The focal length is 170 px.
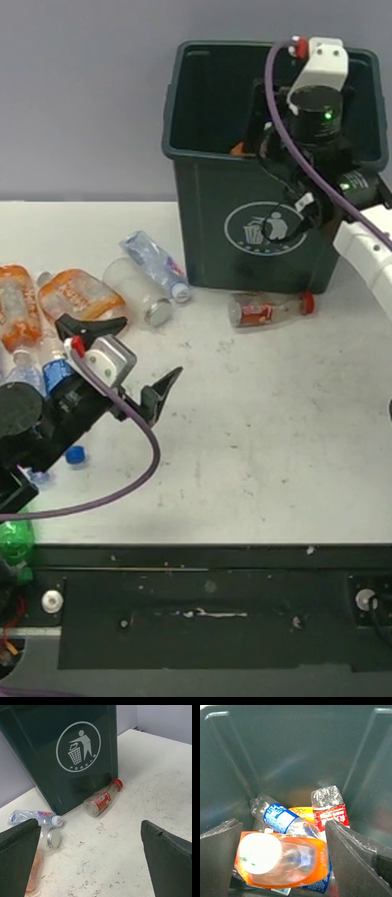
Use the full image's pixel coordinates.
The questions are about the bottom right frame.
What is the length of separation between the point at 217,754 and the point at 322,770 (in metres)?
0.200

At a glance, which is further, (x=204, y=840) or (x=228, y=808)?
(x=228, y=808)

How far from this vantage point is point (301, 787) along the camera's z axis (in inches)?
15.88

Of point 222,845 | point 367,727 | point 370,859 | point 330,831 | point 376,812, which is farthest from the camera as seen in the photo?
point 376,812

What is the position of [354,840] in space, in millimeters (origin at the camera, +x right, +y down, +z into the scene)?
(32, 21, 97)

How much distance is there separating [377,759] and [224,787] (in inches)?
10.96

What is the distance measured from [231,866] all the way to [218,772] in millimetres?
223

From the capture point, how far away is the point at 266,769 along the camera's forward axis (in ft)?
1.193

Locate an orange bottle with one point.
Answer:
[293, 865]

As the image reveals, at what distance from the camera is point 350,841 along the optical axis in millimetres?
96

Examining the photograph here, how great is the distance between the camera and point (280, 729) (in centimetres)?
28.5

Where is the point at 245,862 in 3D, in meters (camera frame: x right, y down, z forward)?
(-0.043, 0.051, 0.142)

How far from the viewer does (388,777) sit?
0.899ft

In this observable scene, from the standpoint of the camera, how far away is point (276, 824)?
364mm

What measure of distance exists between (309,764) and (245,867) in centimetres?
24.8

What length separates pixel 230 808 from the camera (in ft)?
1.117

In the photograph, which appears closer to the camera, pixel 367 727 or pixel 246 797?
pixel 367 727

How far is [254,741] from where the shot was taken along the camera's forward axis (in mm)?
308
